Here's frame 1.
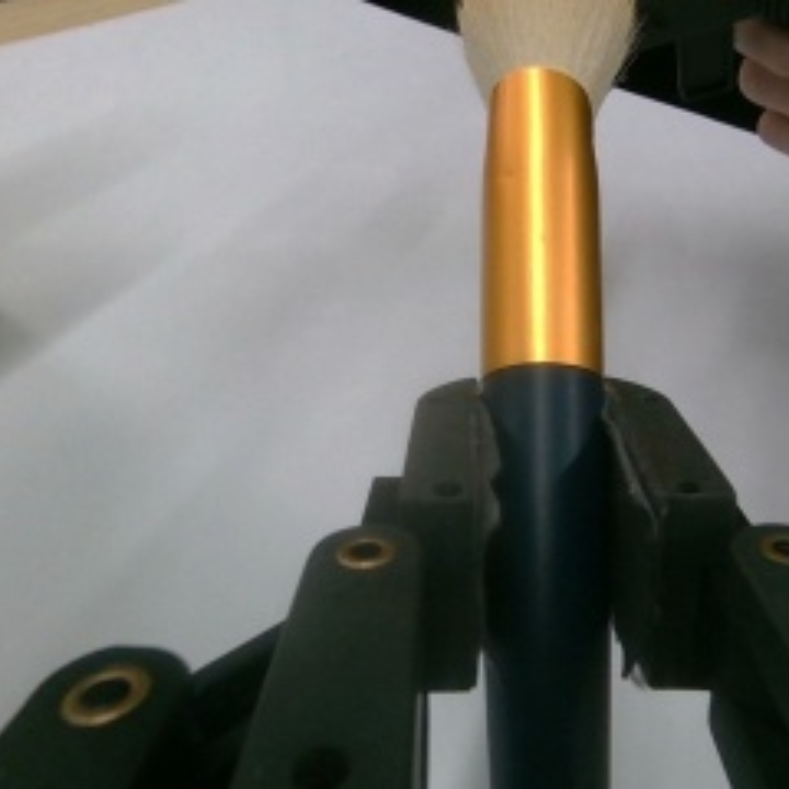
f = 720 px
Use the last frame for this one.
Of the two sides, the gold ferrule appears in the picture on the right.
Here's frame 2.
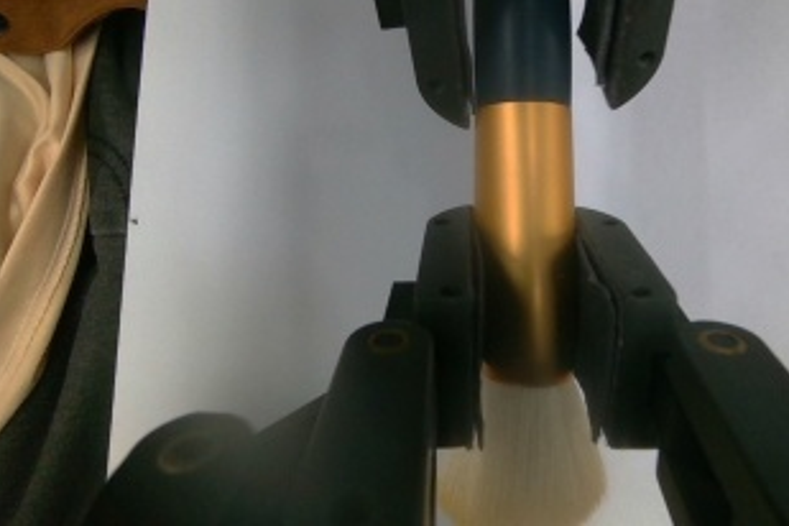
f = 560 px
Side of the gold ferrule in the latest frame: right.
